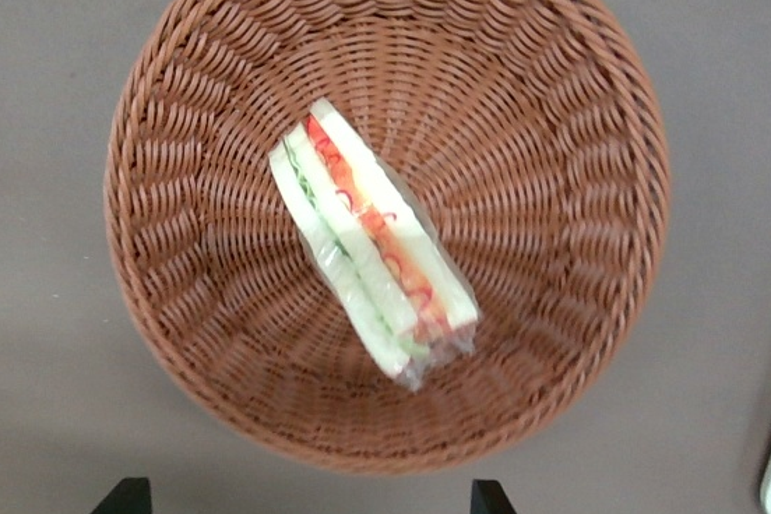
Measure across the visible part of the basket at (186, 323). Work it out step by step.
Actual span ≈ 29.0 cm
Edges: (106, 222), (665, 222)
Apparent span = 665 - 106 = 559 px
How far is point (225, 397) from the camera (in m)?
0.324
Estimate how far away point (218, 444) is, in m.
0.389
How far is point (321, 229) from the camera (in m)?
0.261
